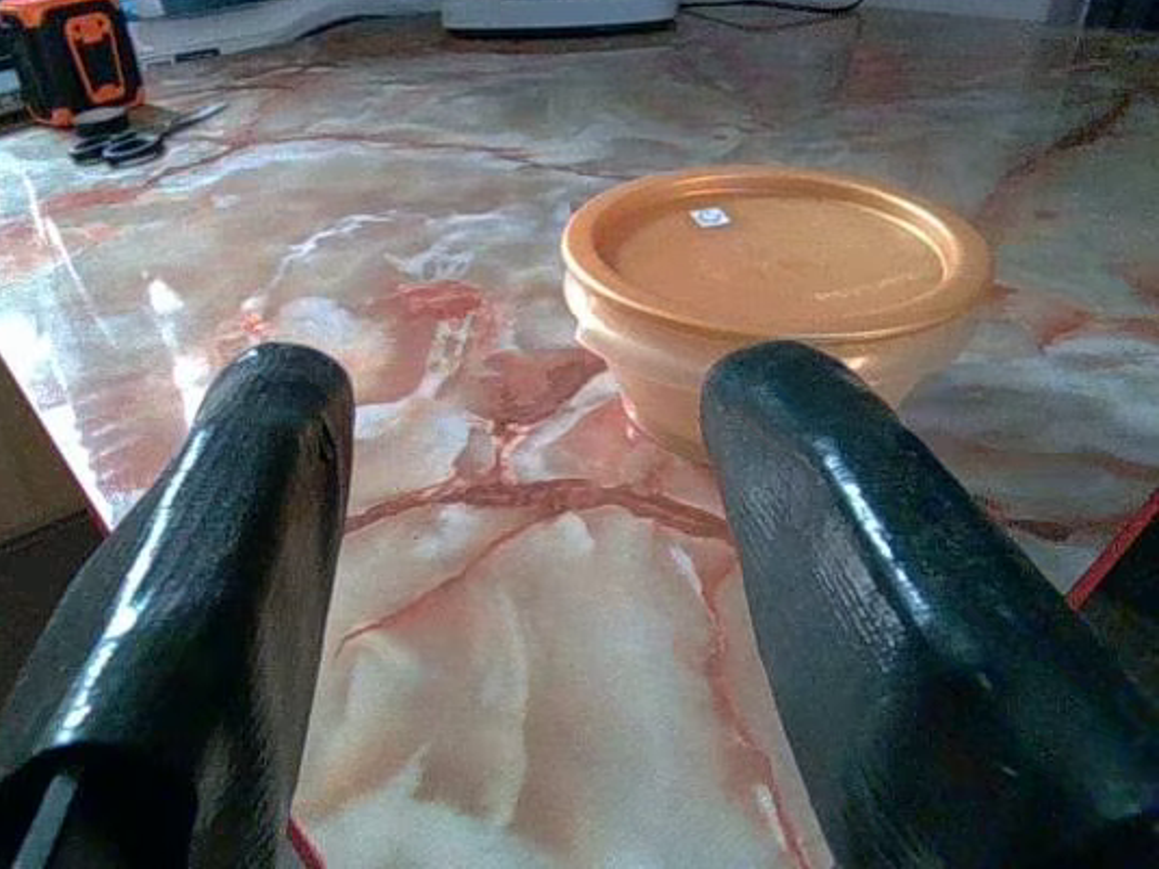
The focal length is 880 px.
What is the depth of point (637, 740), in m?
0.186
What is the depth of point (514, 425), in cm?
28.4
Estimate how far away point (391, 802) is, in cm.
17.9
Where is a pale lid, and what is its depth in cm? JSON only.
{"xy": [737, 250], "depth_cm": 27.4}
